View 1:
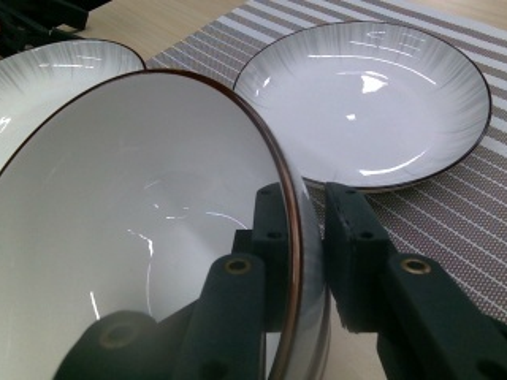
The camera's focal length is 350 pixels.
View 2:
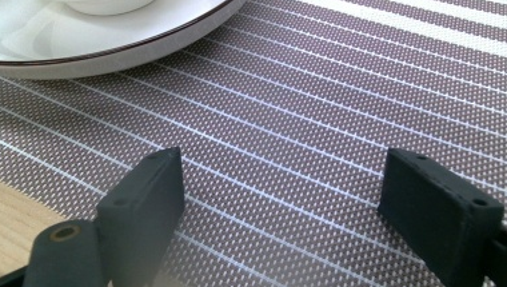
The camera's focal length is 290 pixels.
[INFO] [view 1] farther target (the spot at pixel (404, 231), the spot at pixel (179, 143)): The spot at pixel (404, 231)
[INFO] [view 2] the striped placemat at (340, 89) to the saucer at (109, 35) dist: 114 millimeters
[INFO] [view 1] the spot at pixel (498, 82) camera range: 270 millimeters
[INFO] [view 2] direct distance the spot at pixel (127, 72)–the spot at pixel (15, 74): 43 millimeters
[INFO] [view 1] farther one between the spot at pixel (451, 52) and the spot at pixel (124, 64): The spot at pixel (124, 64)
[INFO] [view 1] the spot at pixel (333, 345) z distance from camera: 176 millimeters
